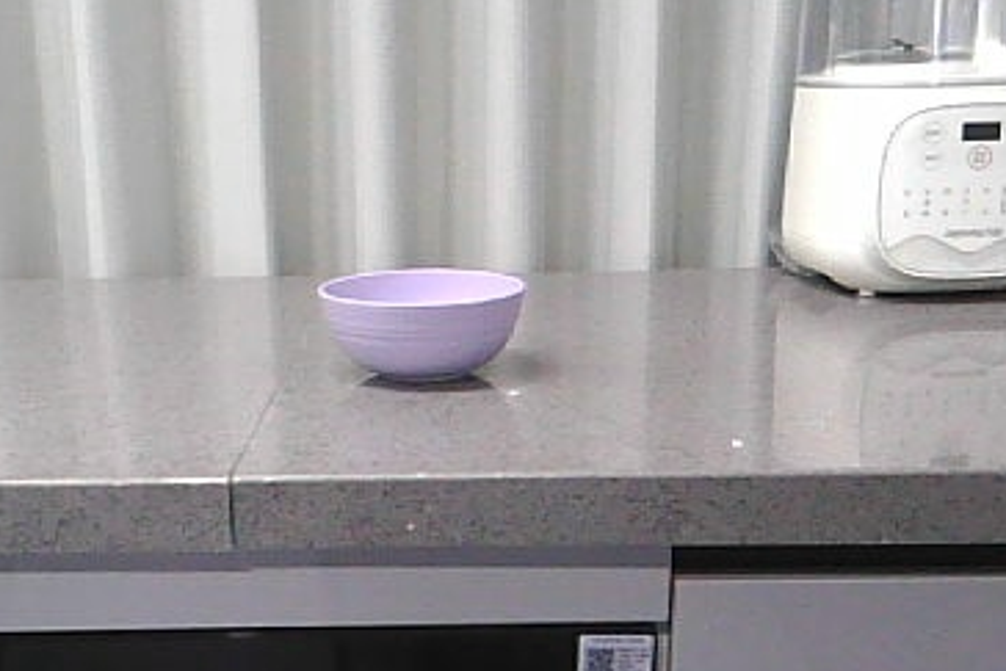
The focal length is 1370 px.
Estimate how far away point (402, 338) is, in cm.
83.6
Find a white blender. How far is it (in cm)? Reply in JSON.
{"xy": [929, 158], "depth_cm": 104.9}
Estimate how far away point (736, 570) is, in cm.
71.5
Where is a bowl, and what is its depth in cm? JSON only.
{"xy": [438, 324], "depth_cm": 82.7}
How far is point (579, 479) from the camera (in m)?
0.69
